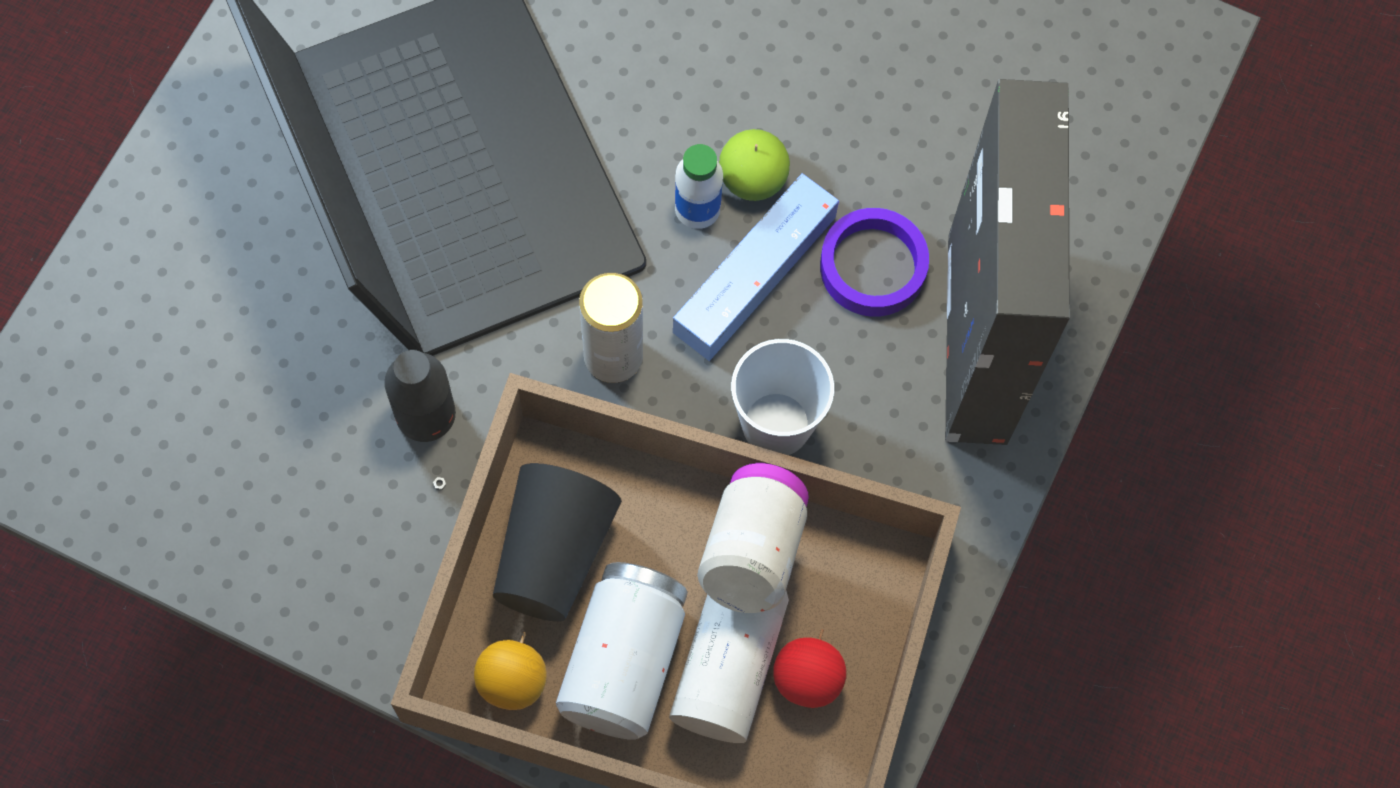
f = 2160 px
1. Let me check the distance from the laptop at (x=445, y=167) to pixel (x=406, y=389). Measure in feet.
0.9 ft.
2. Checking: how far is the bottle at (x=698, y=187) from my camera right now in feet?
6.3 ft.
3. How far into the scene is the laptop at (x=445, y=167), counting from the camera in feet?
6.5 ft.
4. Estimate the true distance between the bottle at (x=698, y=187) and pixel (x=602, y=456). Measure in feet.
0.8 ft.
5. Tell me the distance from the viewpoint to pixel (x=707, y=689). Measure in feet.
5.8 ft.
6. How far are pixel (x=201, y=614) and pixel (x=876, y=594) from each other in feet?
1.9 ft.
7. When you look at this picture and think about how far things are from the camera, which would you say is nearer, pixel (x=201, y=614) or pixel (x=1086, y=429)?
Pixel (x=201, y=614).
